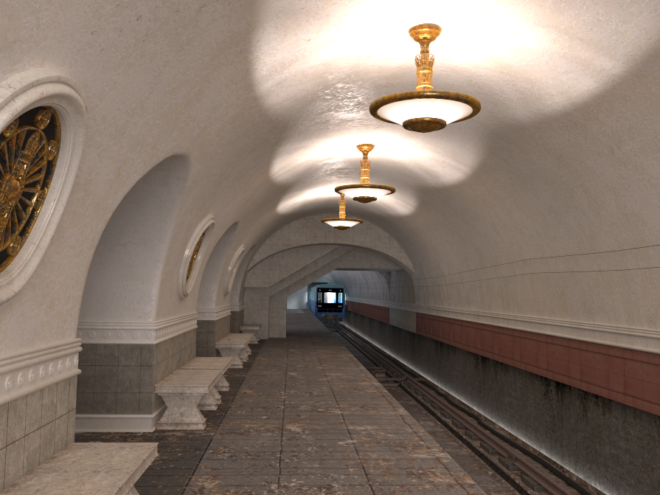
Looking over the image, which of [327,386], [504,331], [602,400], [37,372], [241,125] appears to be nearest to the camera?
[37,372]

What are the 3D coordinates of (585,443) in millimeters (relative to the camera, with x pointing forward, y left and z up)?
(9138, -3576, -2740)

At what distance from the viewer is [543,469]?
985 centimetres

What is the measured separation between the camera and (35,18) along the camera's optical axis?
9.02ft

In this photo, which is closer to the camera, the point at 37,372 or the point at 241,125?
the point at 37,372

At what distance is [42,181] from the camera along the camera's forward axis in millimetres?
3510

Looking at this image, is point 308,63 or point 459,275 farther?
point 459,275

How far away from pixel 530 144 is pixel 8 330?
21.0 feet

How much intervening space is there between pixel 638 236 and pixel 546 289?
3.12 meters

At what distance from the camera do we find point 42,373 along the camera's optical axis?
4087mm

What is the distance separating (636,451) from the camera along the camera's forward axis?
7.79 meters

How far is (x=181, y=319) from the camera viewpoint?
9.21m

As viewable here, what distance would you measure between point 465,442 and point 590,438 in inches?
127

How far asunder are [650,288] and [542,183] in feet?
6.86

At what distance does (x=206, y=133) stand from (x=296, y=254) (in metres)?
14.9

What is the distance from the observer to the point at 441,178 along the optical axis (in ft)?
38.2

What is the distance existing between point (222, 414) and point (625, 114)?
5876mm

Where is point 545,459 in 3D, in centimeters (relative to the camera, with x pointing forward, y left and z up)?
(1040, -342, -337)

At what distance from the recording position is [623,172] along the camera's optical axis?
6.86 metres

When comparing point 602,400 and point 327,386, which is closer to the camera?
point 602,400

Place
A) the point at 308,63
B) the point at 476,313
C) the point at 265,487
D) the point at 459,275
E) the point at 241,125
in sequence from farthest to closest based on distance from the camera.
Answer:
the point at 459,275 > the point at 476,313 > the point at 241,125 > the point at 308,63 > the point at 265,487

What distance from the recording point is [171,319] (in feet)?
27.8

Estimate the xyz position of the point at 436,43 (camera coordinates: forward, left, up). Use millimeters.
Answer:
(6308, -1038, 1975)
